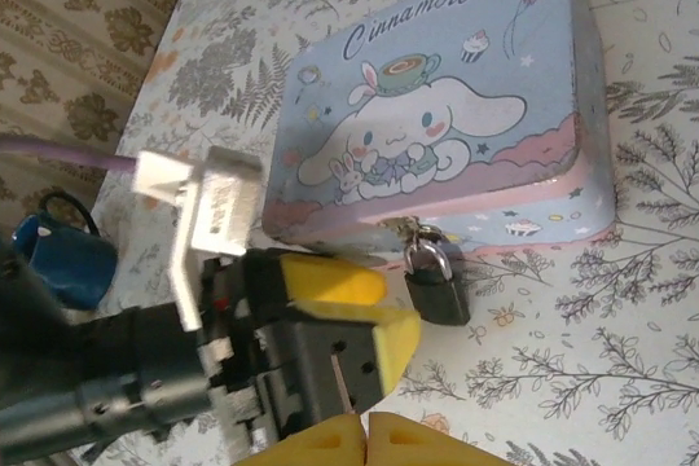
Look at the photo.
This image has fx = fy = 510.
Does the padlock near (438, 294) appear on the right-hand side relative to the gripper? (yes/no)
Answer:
yes
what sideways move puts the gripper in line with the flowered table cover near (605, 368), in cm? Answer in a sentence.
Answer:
The lateral offset of the flowered table cover near (605, 368) from the gripper fingertips is 11.1 centimeters right.
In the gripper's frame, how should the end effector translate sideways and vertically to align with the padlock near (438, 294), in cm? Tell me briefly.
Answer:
You'd move 4.2 centimeters right and 6.0 centimeters down.
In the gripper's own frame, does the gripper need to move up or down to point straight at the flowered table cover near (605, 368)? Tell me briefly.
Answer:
Move down.
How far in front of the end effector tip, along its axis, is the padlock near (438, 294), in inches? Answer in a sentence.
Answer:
Projected onto the approach axis, the distance from the fingertips to the padlock near (438, 294) comes to 6.1 inches.
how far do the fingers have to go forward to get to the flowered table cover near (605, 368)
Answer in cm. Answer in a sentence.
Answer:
The along-axis distance from the fingertips to the flowered table cover near (605, 368) works out to 11.1 centimeters.
